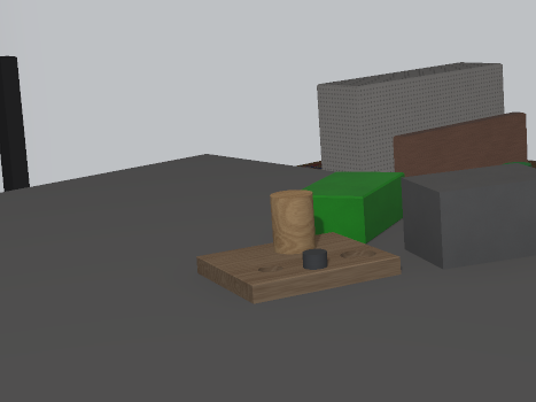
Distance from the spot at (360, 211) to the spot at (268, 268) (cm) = 10.3 cm
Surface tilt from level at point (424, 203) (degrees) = 90°
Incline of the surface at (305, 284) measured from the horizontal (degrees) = 90°
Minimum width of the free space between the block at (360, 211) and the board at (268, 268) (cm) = 1.0 cm
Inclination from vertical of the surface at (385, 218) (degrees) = 0°
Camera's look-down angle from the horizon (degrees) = 11°
